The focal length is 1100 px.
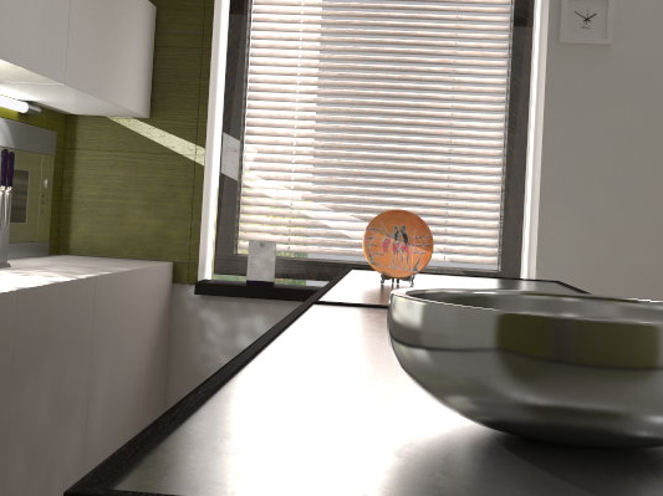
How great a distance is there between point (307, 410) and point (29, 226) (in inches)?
123

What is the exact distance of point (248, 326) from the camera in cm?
421

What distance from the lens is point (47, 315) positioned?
2.74 m

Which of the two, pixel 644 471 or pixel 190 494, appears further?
pixel 644 471

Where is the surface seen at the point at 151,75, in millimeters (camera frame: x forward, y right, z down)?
(4172, -692, -662)

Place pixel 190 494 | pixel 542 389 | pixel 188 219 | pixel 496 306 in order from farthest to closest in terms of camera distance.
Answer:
pixel 188 219
pixel 496 306
pixel 542 389
pixel 190 494

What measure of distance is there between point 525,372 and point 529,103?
3605mm

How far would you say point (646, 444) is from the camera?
0.83 m

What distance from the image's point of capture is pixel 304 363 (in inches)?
48.5

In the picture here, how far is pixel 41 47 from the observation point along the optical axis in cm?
292

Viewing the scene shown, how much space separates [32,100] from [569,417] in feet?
10.5

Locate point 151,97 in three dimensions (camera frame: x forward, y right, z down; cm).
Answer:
(421, -70, -58)

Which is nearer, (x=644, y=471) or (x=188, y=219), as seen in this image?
(x=644, y=471)

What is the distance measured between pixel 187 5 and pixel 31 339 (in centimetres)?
195

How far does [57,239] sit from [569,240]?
6.31 ft

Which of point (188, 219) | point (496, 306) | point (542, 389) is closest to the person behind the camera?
point (542, 389)

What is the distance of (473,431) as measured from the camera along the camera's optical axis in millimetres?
895

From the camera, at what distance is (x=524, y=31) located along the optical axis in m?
4.26

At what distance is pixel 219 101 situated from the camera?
444 centimetres

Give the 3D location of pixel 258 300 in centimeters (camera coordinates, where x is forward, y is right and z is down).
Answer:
(421, -28, 20)

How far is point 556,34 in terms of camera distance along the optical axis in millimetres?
3993

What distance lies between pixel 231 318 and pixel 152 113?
0.85m

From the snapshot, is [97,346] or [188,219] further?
[188,219]
